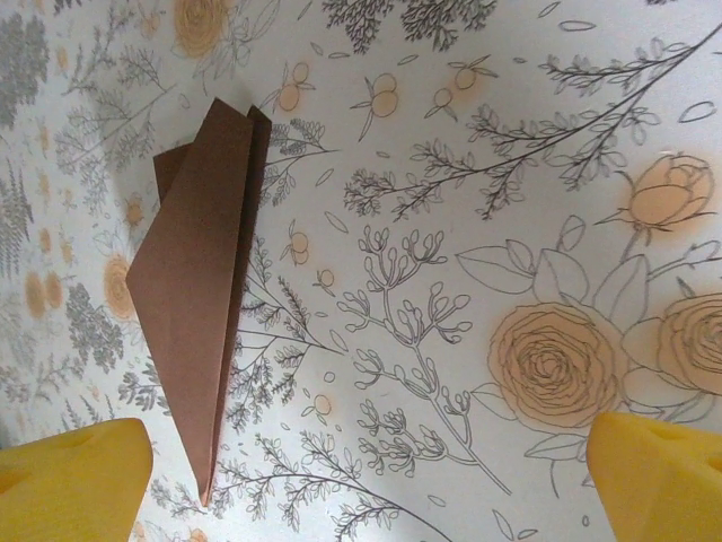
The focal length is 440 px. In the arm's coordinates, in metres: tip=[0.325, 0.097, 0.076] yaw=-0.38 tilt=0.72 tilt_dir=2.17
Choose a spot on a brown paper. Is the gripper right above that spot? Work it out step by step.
Brown paper: pixel (186, 273)
Spot straight below the gripper: (482, 367)
Offset right in the picture: about -0.138 m
Offset up in the picture: about 0.029 m
Picture right, in the arm's axes = (cos(yaw), sin(yaw)) = (cos(-0.38), sin(-0.38)) = (0.929, -0.371)
Picture up, in the arm's axes = (-sin(yaw), cos(yaw)) = (0.371, 0.929)
Move = offset right * picture right + offset up * picture up = -0.138 * (0.929, -0.371) + 0.029 * (0.371, 0.929) = (-0.117, 0.078) m
New position = tip + move = (0.325, 0.097) + (-0.117, 0.078) = (0.208, 0.175) m
Length of the move = sqrt((-0.117)^2 + 0.078^2) = 0.141 m
Lined up (within 0.02 m)? 0.141 >= 0.02, so no
